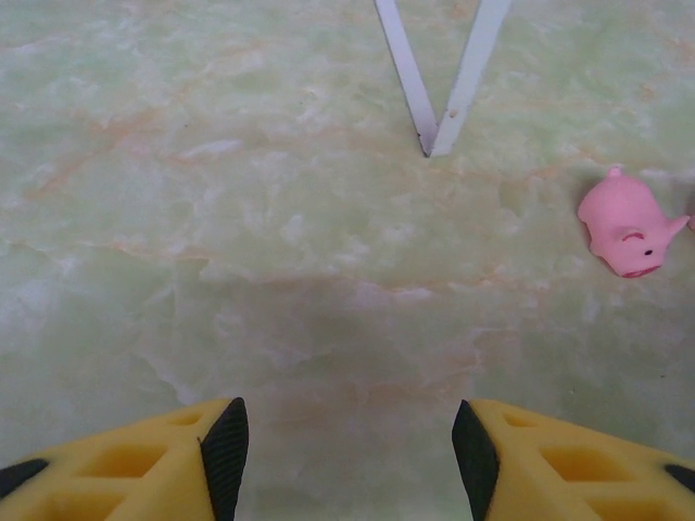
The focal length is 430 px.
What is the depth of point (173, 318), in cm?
18.3
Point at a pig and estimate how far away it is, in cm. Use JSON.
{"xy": [631, 232], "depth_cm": 18.2}
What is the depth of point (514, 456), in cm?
6.5
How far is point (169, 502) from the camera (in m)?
0.057
